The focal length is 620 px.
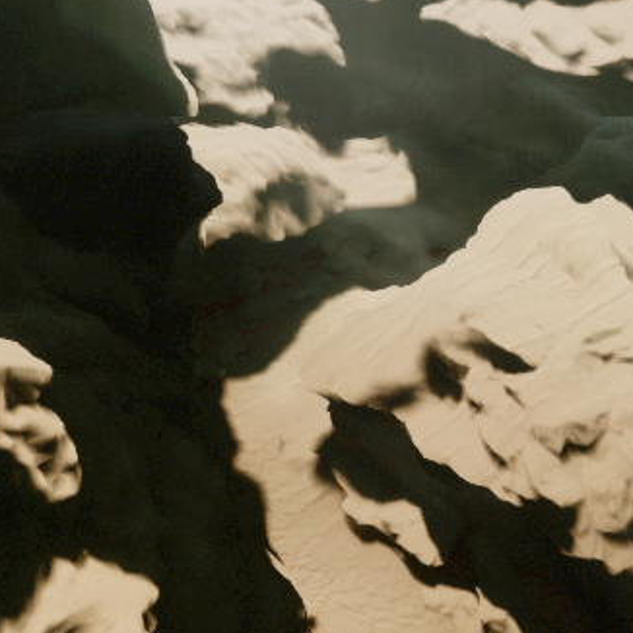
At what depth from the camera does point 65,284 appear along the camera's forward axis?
55.6 feet

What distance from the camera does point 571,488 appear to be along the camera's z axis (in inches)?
651

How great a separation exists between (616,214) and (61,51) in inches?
886

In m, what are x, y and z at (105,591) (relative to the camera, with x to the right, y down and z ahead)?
(-3.24, 4.25, 9.17)

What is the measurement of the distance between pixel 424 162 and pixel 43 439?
35.7m

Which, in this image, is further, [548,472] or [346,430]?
[346,430]

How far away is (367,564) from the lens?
61.4 feet

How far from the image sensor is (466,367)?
2069cm

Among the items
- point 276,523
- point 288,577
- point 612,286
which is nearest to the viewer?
point 288,577

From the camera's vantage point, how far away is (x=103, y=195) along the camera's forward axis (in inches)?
785

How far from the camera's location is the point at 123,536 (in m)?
10.7

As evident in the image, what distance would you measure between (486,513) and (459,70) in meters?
31.6

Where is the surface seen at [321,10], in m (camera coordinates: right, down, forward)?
(0.42, -20.55, 45.76)

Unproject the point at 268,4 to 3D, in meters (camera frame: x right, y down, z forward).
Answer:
(-3.13, -20.63, 45.23)

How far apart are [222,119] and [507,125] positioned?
17384 millimetres

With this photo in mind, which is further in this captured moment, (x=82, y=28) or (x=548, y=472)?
(x=82, y=28)

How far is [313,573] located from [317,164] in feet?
83.3

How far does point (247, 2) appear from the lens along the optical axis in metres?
43.8

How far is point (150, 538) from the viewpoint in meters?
11.0

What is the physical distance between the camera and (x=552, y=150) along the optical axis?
3907 centimetres

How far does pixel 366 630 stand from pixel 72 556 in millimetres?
10369

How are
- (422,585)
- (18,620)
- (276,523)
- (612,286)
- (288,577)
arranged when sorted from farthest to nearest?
(612,286) → (276,523) → (422,585) → (288,577) → (18,620)

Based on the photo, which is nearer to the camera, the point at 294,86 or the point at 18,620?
the point at 18,620
